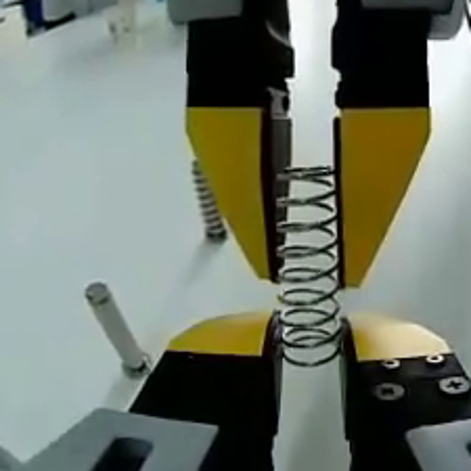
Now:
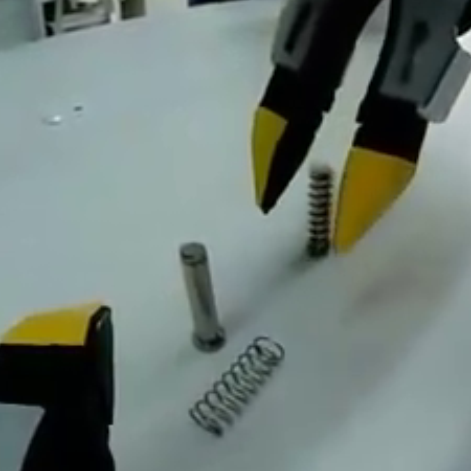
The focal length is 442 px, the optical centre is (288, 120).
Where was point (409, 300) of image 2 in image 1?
hidden
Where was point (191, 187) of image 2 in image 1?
[7, 285]
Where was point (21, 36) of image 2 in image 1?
out of view
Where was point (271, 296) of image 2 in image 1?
hidden
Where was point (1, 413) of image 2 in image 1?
on the gripper
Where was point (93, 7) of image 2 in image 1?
out of view
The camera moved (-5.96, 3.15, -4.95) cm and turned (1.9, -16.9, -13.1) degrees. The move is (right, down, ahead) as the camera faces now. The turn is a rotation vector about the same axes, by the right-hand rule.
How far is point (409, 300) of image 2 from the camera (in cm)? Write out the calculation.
In image 1: hidden, so can't triangulate
Depth by eye ≈ 21.9 cm
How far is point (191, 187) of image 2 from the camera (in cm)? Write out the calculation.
In image 1: (7, 285)
Lens distortion: too large to triangulate
Depth by eye ≈ 33.7 cm
